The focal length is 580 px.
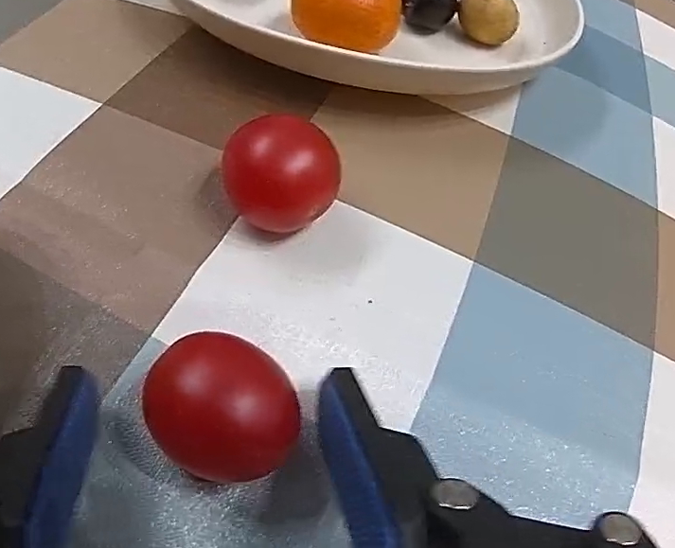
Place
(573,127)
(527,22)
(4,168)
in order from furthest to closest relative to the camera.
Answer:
1. (527,22)
2. (573,127)
3. (4,168)

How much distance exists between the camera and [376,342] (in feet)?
0.481

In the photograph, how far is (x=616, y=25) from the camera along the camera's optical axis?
0.944 feet

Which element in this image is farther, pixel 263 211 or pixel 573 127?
pixel 573 127

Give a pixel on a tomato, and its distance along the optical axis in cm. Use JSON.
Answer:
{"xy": [222, 408], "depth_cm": 10.2}

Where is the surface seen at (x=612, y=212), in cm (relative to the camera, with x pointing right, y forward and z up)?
(10.0, 19.2, 2.0)

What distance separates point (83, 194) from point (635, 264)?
17.9 centimetres

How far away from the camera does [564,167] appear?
200mm

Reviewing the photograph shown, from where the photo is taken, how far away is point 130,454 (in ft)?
0.390

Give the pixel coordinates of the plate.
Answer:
[547, 43]

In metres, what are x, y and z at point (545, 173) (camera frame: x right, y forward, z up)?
(0.075, 0.196, 0.034)

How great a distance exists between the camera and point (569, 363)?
0.153 meters

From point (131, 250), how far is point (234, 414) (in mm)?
68

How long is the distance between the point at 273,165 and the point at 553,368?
0.304 ft

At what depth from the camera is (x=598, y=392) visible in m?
0.149

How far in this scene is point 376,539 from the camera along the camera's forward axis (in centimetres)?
8.0

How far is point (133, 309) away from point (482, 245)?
10.2cm

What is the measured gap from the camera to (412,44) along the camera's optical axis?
8.81 inches

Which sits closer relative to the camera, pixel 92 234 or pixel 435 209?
pixel 92 234
